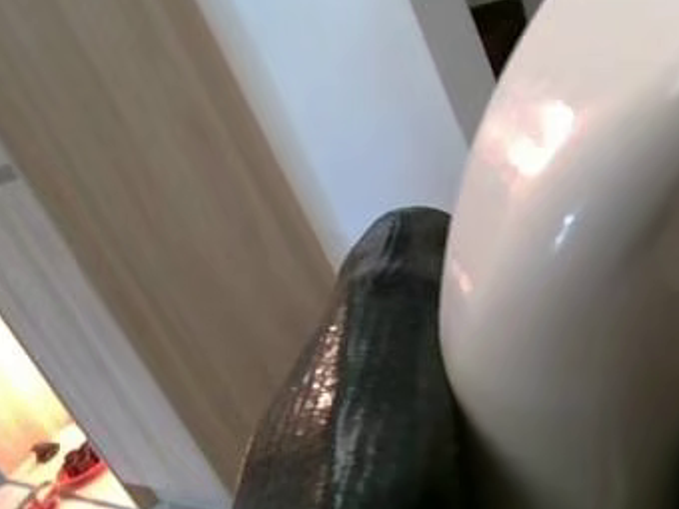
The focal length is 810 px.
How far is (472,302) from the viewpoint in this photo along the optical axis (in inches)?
2.29

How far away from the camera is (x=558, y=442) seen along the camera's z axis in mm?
59

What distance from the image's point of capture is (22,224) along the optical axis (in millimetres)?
1267

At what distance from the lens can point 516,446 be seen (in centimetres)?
6.1

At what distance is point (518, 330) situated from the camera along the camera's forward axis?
0.184ft

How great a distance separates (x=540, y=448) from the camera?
0.060 metres
